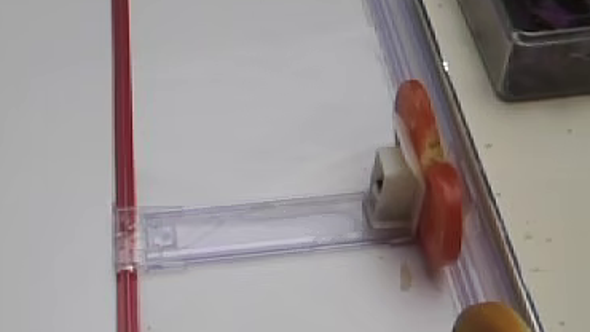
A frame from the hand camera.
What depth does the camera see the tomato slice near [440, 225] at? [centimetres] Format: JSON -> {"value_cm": 35.2}
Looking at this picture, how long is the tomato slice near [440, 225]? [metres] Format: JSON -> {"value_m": 0.049}
